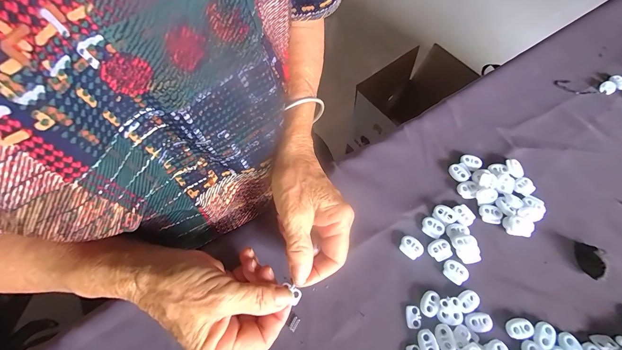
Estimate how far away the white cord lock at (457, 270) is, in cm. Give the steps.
Edges: (444, 263), (466, 280)
Real span ≈ 2.7 cm
Apparent span = √((466 - 444)² + (280 - 263)²) = 28 px
Focal length ≈ 270 px
Depth = focal length × real span / apparent span = 270 × 2.7 / 28 = 26.0 cm
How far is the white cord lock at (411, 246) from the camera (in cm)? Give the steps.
Edges: (401, 238), (421, 255)
Real span ≈ 2.6 cm
Apparent span = √((421 - 401)² + (255 - 238)²) = 26 px
Depth = focal length × real span / apparent span = 270 × 2.6 / 26 = 27.0 cm
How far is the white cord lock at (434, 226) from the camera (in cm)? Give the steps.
Edges: (421, 222), (443, 233)
Real span ≈ 2.5 cm
Apparent span = √((443 - 421)² + (233 - 222)²) = 25 px
Depth = focal length × real span / apparent span = 270 × 2.5 / 25 = 27.0 cm
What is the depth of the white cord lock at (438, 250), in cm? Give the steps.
Edges: (429, 255), (450, 244)
Real span ≈ 2.3 cm
Apparent span = √((450 - 429)² + (255 - 244)²) = 24 px
Depth = focal length × real span / apparent span = 270 × 2.3 / 24 = 25.9 cm
